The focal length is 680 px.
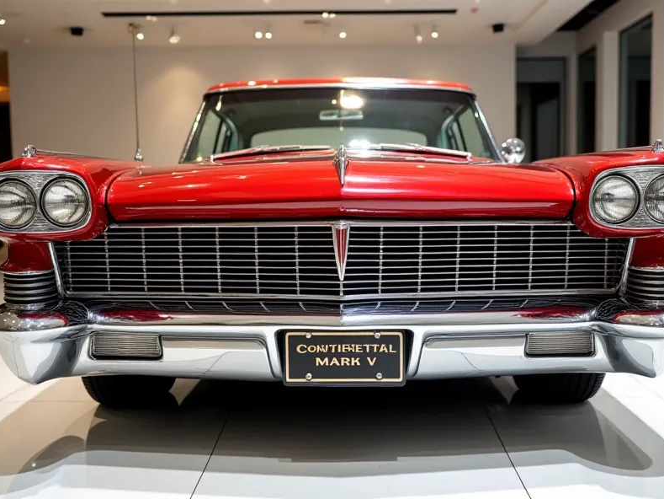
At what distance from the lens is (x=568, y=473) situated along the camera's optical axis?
6.15 ft

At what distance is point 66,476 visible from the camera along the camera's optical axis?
6.28 feet

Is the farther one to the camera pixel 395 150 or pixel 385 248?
pixel 395 150

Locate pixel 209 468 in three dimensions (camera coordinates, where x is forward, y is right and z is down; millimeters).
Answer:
(1950, -352, 626)

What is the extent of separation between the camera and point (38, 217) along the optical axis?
6.20ft

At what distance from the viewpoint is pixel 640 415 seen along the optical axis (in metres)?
2.38

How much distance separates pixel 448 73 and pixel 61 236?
32.1 feet

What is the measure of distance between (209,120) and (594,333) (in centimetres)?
196

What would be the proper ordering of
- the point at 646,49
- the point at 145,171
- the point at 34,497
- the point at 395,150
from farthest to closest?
the point at 646,49, the point at 395,150, the point at 145,171, the point at 34,497

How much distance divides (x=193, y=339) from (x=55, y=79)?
10375 millimetres

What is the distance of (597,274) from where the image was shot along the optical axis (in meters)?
1.97

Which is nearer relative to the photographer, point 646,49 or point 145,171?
point 145,171

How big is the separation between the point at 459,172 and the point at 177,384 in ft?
5.09

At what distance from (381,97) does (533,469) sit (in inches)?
69.4

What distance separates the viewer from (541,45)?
39.0ft

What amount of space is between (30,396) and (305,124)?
1608mm

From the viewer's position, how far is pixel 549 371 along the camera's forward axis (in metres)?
1.89

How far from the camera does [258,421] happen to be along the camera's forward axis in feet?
7.57

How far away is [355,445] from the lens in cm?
209

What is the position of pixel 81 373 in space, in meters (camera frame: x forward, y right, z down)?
(1.94, -0.71, 0.35)

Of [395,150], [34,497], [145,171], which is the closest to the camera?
[34,497]

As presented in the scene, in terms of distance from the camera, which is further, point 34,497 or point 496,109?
point 496,109

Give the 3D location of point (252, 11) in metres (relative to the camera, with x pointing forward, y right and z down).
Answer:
(8.92, -1.05, -3.12)
